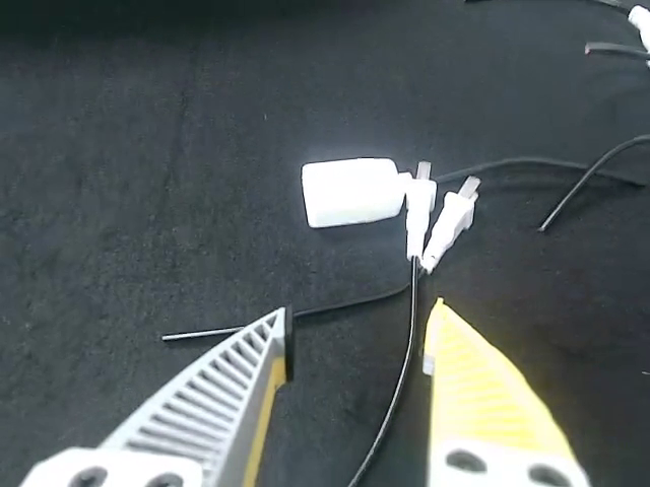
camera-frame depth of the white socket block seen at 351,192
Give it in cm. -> 22.8 cm
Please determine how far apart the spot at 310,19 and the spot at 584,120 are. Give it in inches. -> 7.7 in
